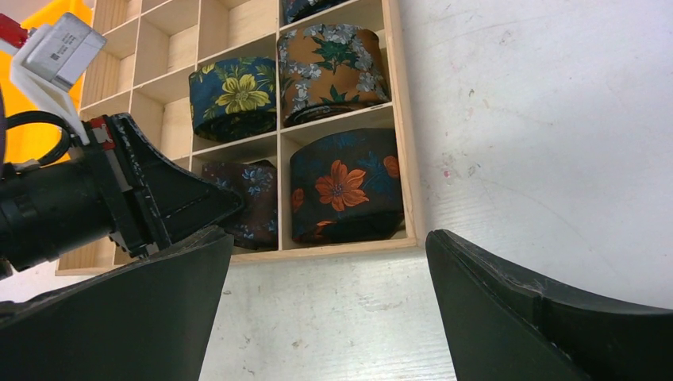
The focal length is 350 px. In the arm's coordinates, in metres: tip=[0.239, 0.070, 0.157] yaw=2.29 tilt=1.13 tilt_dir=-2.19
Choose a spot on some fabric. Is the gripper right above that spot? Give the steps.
Fabric: pixel (330, 59)
Where the gripper would land: (395, 244)
Error right in the picture ≈ -0.048 m
Error up in the picture ≈ 0.155 m
Picture right, in the arm's axes = (cos(yaw), sin(yaw)) = (cos(2.29), sin(2.29)) = (-0.659, 0.752)
Picture up, in the arm's axes = (-sin(yaw), cos(yaw)) = (-0.752, -0.659)
Move = error right · picture right + error up · picture up = -0.048 · (-0.659, 0.752) + 0.155 · (-0.752, -0.659) = (-0.085, -0.138) m
Target = tip + move = (0.239, 0.070) + (-0.085, -0.138) = (0.154, -0.068) m
Distance to move = √((-0.085)² + (-0.138)²) = 0.162 m
Lined up (within 0.02 m)? 0.162 ≥ 0.02, so no
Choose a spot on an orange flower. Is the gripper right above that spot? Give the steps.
Orange flower: pixel (337, 186)
Where the gripper would land: (395, 244)
Error right in the picture ≈ -0.039 m
Error up in the picture ≈ 0.042 m
Picture right, in the arm's axes = (cos(yaw), sin(yaw)) = (cos(2.29), sin(2.29)) = (-0.659, 0.752)
Picture up, in the arm's axes = (-sin(yaw), cos(yaw)) = (-0.752, -0.659)
Move = error right · picture right + error up · picture up = -0.039 · (-0.659, 0.752) + 0.042 · (-0.752, -0.659) = (-0.006, -0.057) m
Target = tip + move = (0.239, 0.070) + (-0.006, -0.057) = (0.233, 0.013) m
Distance to move = √((-0.006)² + (-0.057)²) = 0.057 m
Lined up (within 0.02 m)? 0.057 ≥ 0.02, so no
